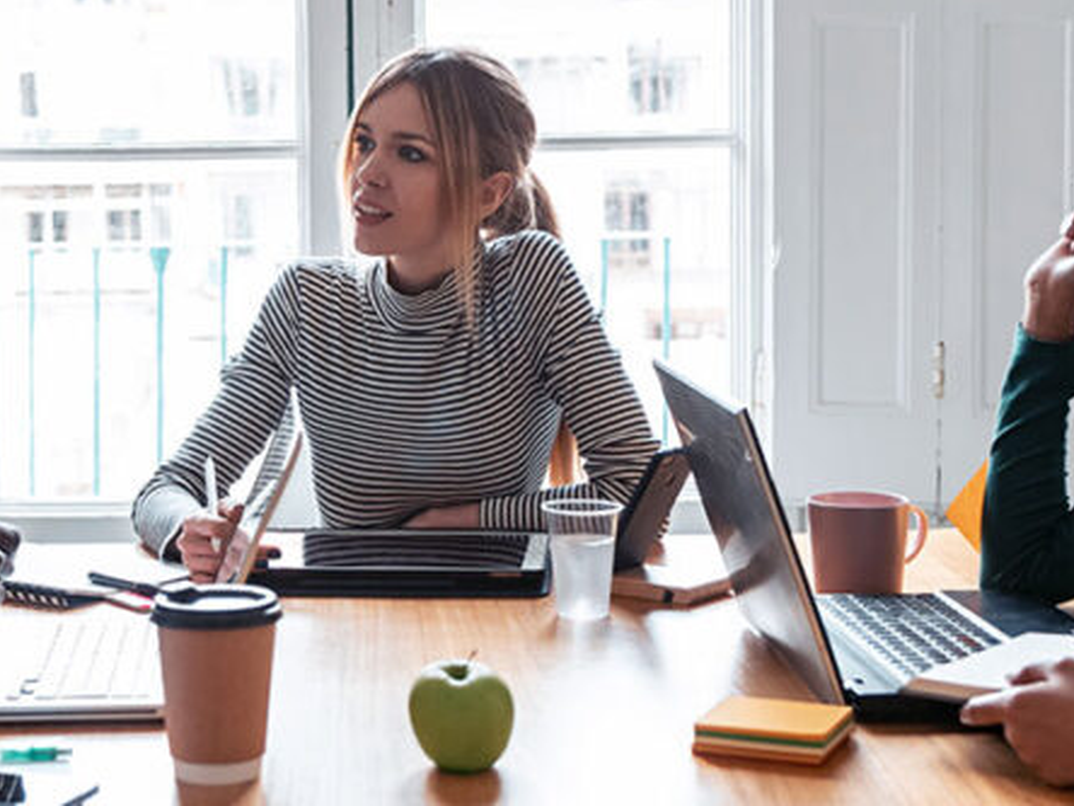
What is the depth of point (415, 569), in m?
2.037
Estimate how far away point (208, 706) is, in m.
1.457
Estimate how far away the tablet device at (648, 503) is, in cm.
202.5
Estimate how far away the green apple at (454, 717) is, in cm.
145.6
